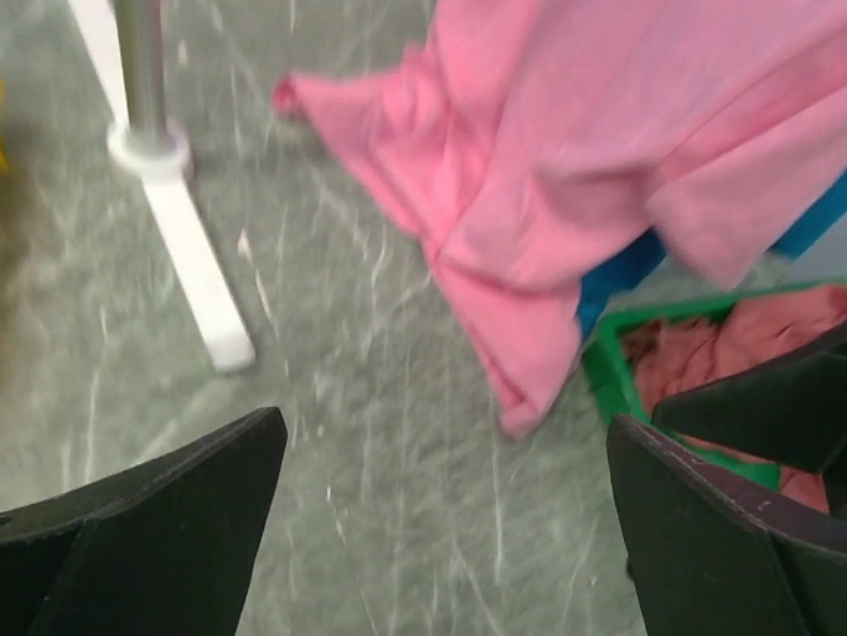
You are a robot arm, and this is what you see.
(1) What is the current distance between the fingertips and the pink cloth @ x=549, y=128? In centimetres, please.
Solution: 37.0
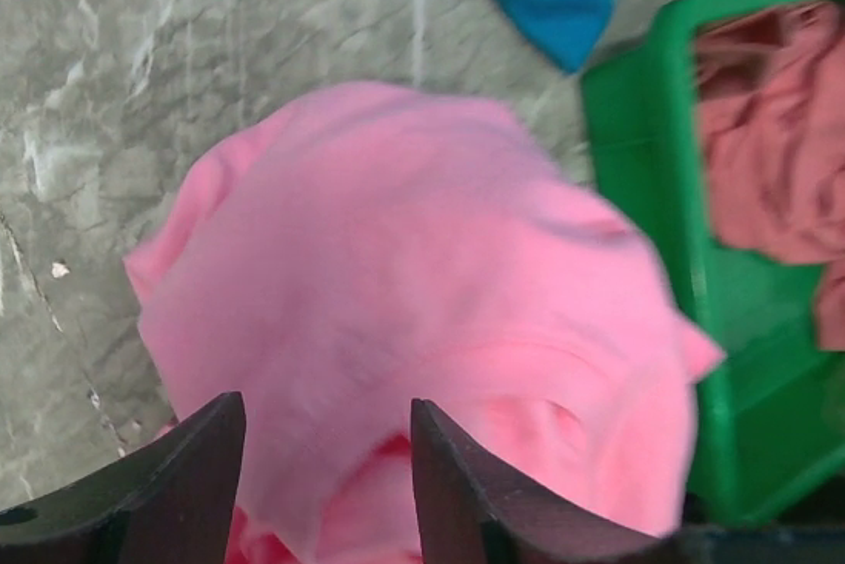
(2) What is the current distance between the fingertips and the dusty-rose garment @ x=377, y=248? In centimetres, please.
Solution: 6.0
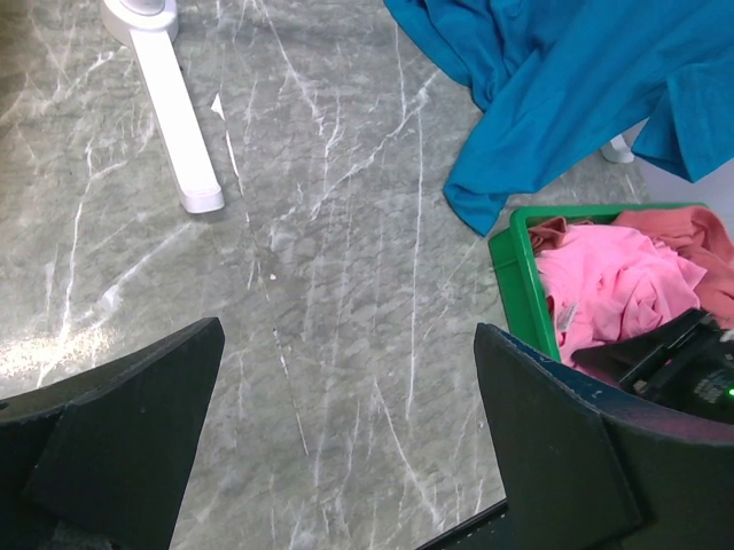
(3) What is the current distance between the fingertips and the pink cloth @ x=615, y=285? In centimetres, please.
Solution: 43.3
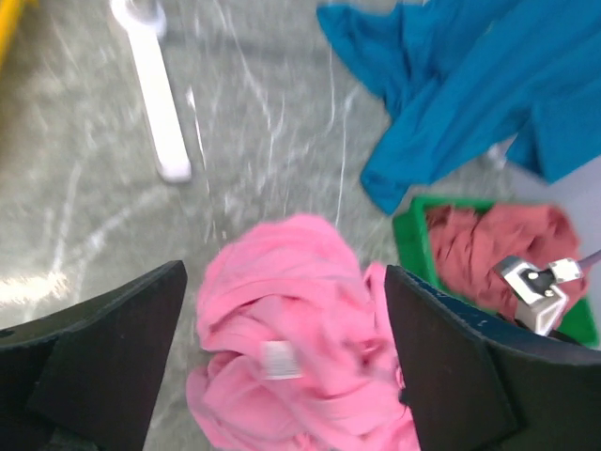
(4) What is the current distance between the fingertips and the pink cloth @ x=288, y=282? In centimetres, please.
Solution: 20.0
